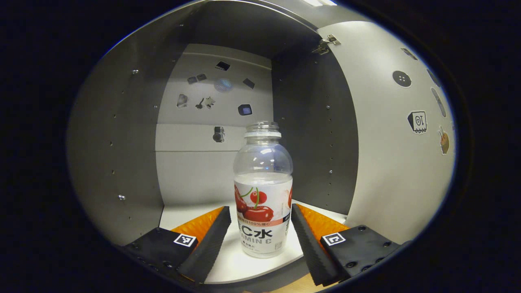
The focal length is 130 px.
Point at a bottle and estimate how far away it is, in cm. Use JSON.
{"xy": [263, 163], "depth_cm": 11.5}
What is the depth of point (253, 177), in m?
0.111
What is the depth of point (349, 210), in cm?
19.4
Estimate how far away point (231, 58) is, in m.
0.359
